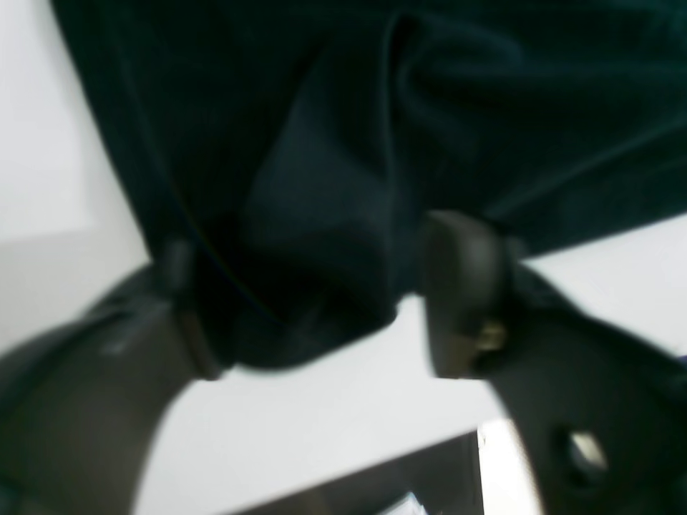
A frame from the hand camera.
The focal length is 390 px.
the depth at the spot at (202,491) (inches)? 7.1 in
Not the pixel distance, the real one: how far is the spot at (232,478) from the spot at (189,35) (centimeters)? 18.4 cm
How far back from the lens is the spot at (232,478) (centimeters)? 18.2 cm
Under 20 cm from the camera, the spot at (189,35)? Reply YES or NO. YES
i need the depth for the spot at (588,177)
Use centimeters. 16.0 cm
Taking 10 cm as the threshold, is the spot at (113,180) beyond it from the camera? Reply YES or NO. YES
